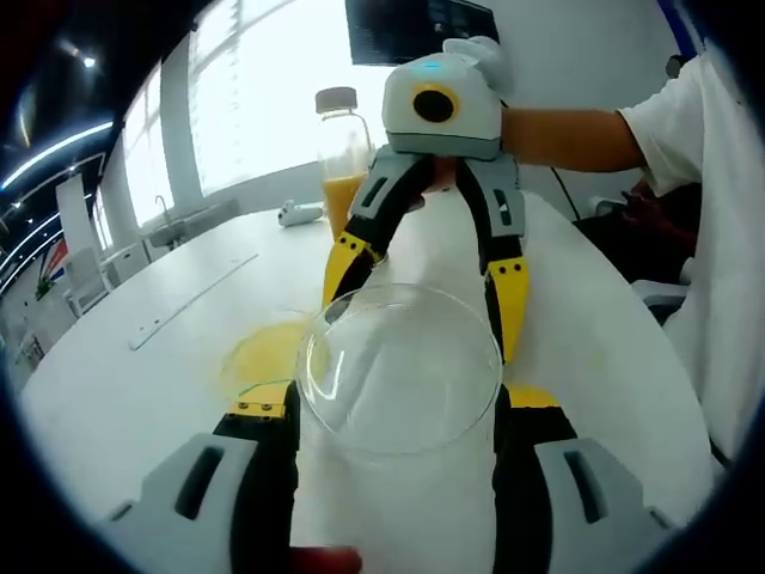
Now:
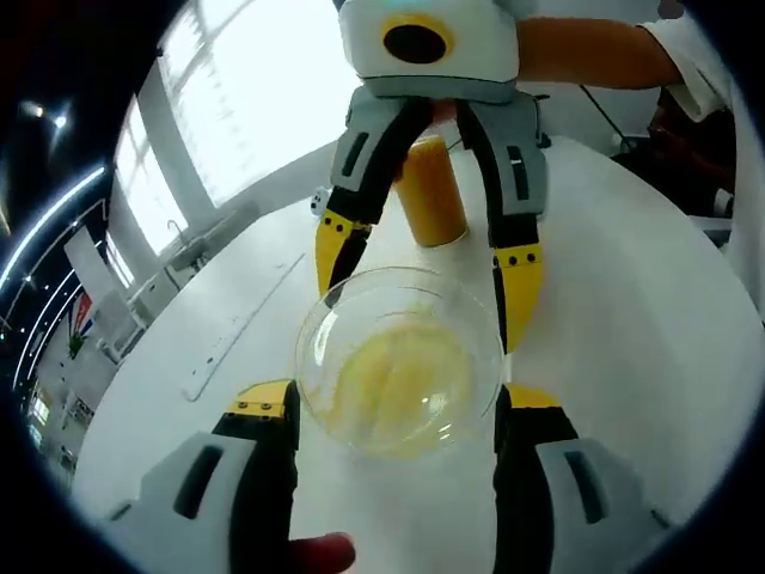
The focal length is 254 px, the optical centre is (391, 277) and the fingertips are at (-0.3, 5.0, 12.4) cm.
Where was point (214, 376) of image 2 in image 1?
[158, 332]
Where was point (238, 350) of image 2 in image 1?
[183, 317]
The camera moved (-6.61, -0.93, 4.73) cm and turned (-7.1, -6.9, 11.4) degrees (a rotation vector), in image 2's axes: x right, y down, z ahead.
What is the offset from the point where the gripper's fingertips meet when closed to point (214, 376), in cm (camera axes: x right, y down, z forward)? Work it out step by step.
In image 1: (158, 332)
Lens distortion: too large to triangulate
Depth by eye ≈ 22.7 cm
Right of the camera ≈ -20.6 cm
Down from the camera ≈ 11.5 cm
Offset = (right, down, depth) - fingertips = (-20.6, 11.5, 22.7) - (-0.3, 5.0, 12.4) = (-20.3, 6.5, 10.3) cm
Would closing now pinch that exact spot? no
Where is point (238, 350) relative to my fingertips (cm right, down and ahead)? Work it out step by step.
In image 1: (183, 317)
Lens distortion: too large to triangulate
Depth by eye ≈ 24.9 cm
Right of the camera ≈ -17.8 cm
Down from the camera ≈ 8.6 cm
Offset = (right, down, depth) - fingertips = (-17.8, 8.6, 24.9) - (-0.3, 5.0, 12.4) = (-17.5, 3.6, 12.5) cm
Would closing now pinch that exact spot? no
